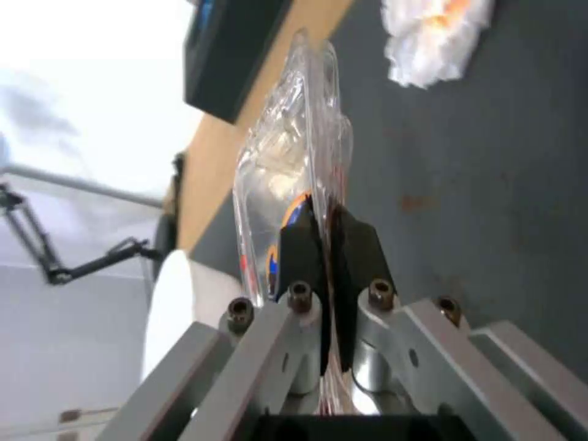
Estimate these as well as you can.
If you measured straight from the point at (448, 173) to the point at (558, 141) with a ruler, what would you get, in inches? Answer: Approximately 2.5 inches
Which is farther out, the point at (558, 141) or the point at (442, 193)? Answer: The point at (442, 193)
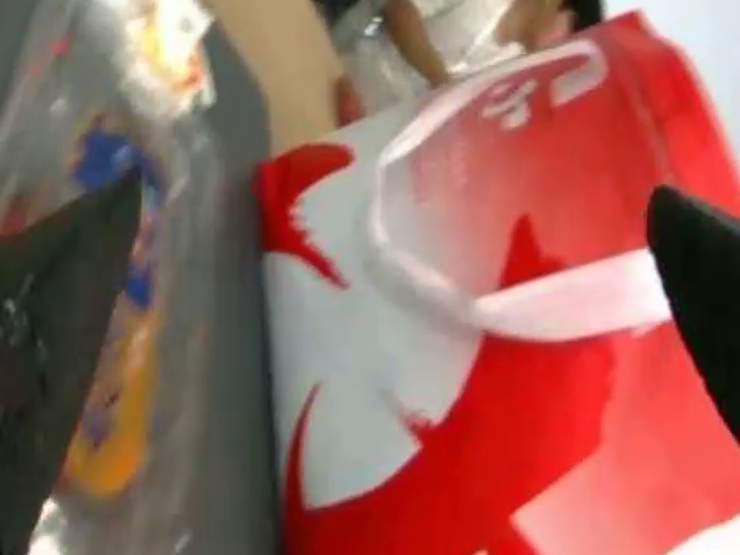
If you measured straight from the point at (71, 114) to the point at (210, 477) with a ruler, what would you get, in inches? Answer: Approximately 6.2 inches
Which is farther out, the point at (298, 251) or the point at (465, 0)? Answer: The point at (465, 0)
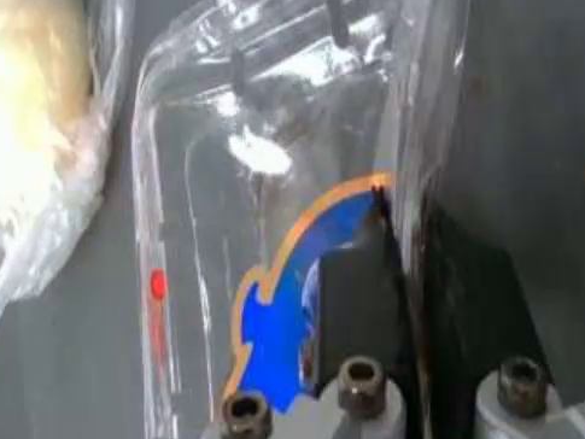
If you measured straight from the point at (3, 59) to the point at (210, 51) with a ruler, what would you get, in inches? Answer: Approximately 3.7 inches
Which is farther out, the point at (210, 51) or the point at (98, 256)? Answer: The point at (98, 256)
